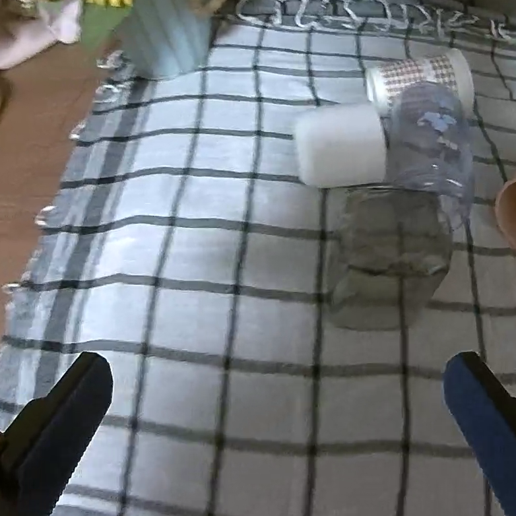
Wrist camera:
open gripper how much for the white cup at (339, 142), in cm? It's about 6.6 centimeters across.
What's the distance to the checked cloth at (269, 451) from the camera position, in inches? Maybe 9.1 inches.
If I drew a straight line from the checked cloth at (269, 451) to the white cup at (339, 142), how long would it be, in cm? About 21.9 centimeters apart.
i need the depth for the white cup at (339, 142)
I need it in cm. Looks like 29.1 centimeters.
